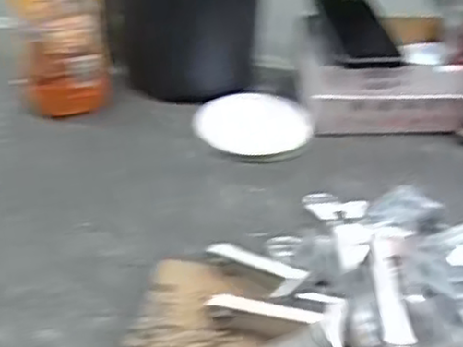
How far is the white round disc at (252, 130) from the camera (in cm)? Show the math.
Opposite edges: (191, 122), (313, 129)
Real size ≈ 13.4 cm
Size in pixels = √((313 − 191)² + (129 − 122)²) = 122 px
Focal length ≈ 700 px
Depth = focal length × real size / size in pixels = 700 × 13.4 / 122 = 76.9 cm
